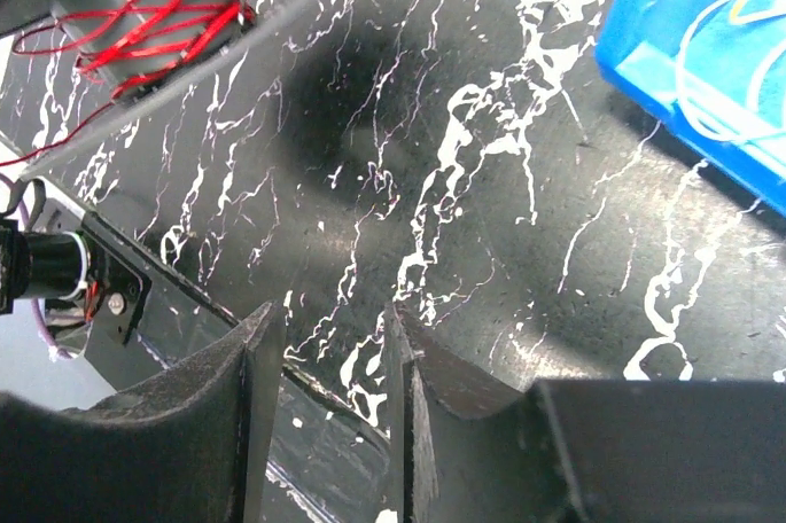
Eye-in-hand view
(1) Is the blue bin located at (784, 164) on the gripper's right or left side?
Solution: right
(2) Advance the TCP 3 centimetres along its approach direction: would it remain short of the blue bin?
Solution: yep
